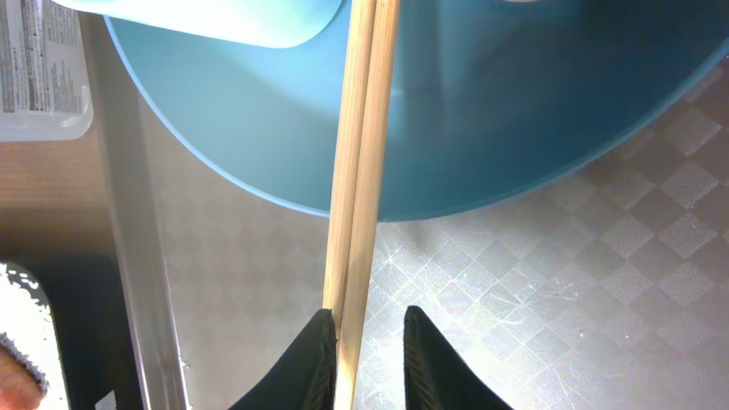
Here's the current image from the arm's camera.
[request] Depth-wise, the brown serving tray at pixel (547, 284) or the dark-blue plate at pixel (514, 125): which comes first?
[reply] dark-blue plate
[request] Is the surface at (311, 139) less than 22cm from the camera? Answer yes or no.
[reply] yes
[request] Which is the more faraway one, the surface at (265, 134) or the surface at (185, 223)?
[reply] surface at (185, 223)
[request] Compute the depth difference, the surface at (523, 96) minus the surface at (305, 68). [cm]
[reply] -3.2
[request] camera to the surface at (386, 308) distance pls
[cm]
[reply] 16.5
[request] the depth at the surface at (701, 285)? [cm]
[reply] 12.7
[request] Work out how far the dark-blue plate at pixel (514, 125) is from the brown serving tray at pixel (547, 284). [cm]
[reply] 6.5
